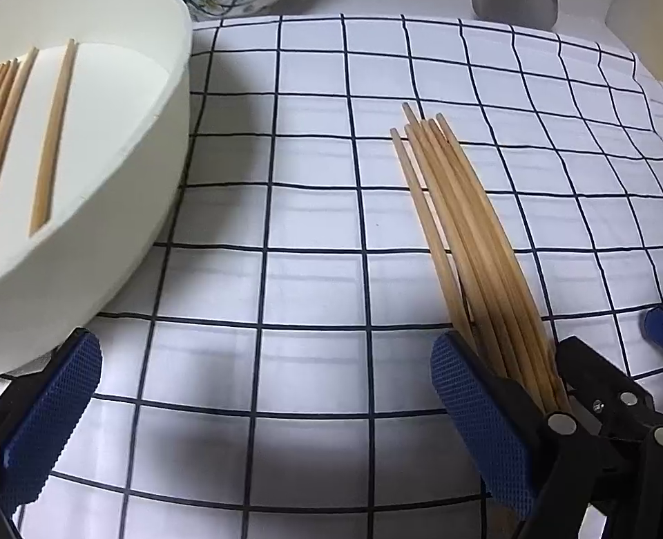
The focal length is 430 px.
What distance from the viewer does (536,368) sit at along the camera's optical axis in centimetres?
17.5

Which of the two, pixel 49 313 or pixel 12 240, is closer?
pixel 49 313

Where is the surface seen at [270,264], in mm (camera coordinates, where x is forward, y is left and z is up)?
(196, 28, 2)

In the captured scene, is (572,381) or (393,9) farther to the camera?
(393,9)

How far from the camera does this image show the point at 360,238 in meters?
0.208

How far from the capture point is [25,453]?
2.45 inches

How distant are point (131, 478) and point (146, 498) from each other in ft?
0.034

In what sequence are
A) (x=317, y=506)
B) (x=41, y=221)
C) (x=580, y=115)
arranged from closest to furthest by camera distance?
(x=317, y=506)
(x=41, y=221)
(x=580, y=115)

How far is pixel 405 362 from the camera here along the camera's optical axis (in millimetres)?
179

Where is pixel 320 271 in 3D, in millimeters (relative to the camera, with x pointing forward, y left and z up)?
(197, 5, -1)

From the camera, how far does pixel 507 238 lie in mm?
214

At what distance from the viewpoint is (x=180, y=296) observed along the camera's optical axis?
183 mm

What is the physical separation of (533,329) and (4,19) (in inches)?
15.95

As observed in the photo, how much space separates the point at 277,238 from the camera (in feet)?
0.669

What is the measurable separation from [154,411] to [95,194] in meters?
0.093

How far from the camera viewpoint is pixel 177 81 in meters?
0.139

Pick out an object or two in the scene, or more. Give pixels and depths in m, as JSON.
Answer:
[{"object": "white dish", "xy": [143, 195], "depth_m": 0.145}]

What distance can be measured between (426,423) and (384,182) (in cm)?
12.7
